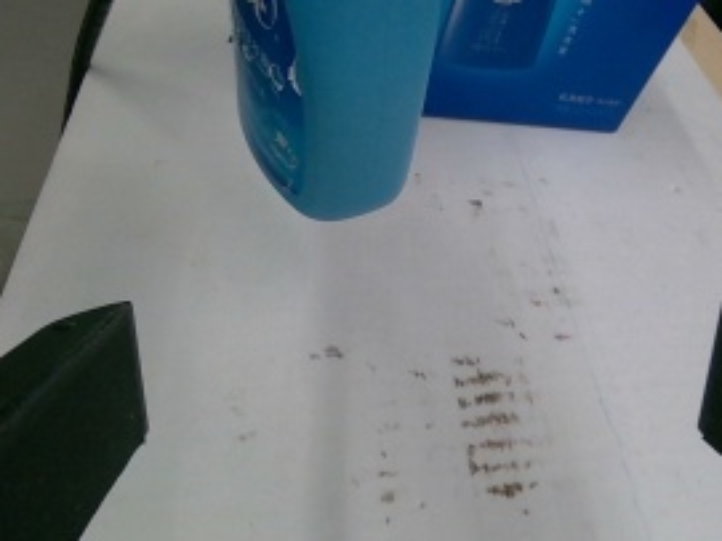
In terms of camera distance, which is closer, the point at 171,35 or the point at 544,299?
the point at 544,299

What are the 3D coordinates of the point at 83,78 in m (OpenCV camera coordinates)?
(-0.187, -0.130, 0.396)

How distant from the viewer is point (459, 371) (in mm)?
292

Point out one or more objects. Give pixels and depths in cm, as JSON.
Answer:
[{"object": "blue box", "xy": [566, 49], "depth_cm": 37.8}, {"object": "sheet", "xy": [206, 299], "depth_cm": 29.9}]

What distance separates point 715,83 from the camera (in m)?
0.516

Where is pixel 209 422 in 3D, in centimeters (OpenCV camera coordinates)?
(-6.8, 6.8, 25.9)

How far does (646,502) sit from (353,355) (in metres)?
0.153

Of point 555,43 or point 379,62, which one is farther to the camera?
point 555,43

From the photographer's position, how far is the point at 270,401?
269 mm

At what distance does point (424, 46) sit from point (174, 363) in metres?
0.194

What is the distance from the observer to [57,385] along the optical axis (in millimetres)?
70

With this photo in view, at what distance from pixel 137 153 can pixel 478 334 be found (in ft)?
0.759

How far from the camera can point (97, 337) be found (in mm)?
81

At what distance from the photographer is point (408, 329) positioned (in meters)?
0.304

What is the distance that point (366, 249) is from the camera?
334 mm

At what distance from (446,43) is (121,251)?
9.22 inches

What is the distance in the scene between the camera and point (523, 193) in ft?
1.253

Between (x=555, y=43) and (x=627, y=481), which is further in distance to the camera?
(x=555, y=43)
